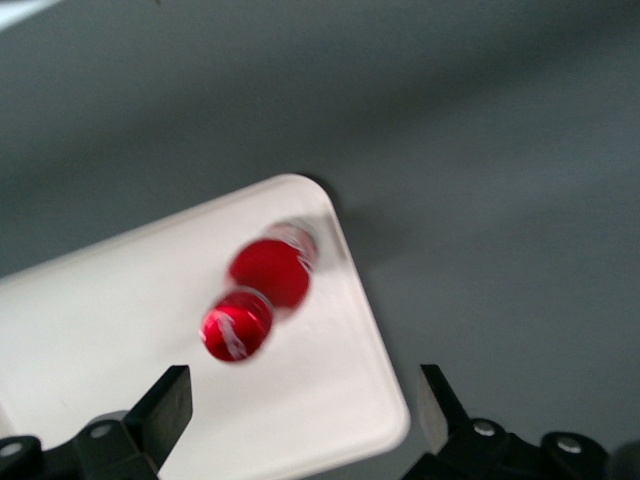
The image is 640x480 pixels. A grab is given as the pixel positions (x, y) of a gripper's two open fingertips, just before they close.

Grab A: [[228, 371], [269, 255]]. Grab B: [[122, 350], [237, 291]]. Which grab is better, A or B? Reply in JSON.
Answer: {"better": "A", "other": "finger_hits_object"}

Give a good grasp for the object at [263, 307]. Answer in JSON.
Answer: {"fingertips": [[203, 289], [288, 337]]}

